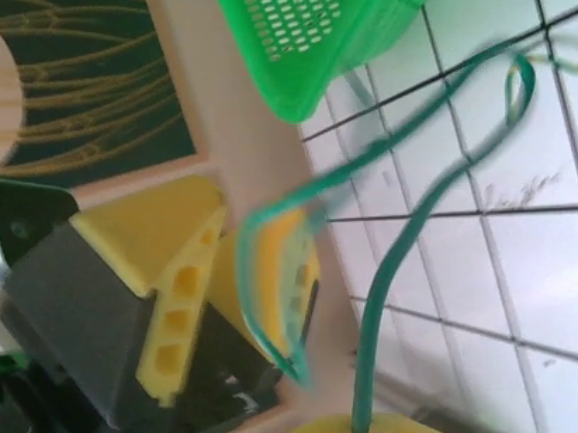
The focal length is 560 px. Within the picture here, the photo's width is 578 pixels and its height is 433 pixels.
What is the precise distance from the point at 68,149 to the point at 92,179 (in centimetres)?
4.2

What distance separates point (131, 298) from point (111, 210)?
0.028 meters

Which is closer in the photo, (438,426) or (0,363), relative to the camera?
(0,363)

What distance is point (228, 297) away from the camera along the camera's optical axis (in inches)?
8.72

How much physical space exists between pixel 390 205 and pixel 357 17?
26.4 centimetres

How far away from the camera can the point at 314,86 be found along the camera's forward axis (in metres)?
0.346

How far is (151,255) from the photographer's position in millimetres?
155

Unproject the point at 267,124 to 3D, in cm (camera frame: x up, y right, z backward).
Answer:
(12.0, -2.6, -74.4)

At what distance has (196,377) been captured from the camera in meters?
0.208

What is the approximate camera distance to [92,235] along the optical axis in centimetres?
15.9

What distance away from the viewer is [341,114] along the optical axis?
55.0 cm

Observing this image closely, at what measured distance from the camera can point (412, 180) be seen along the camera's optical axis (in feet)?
1.508

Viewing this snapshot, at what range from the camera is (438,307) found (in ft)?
1.601

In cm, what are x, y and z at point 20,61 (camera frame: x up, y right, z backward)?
(17.5, -30.2, -67.0)

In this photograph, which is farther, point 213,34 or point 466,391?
point 213,34

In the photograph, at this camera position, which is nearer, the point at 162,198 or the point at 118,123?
the point at 162,198

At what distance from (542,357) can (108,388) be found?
31.7 centimetres
